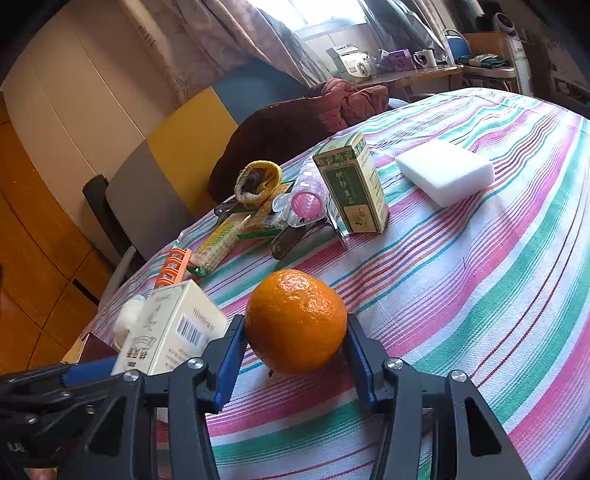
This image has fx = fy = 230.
If the picture were mirrored top-to-bottom, would the white sponge then sit nearer the top edge than the orange at (295, 321)? -> no
Which way should the white sponge be pushed to move it toward the nearest side edge of the photo, left or right? -> right
If this photo were rotated 90 degrees clockwise, would the orange at (295, 321) be above or below the white sponge? -> above
With y measured upward from the image's bottom edge, which of the orange at (295, 321) or the white sponge comes first when sorting by y ascending? -> the orange
With +z pointing forward from the camera, does the orange at (295, 321) have the greater z coordinate compared with the white sponge? -> no
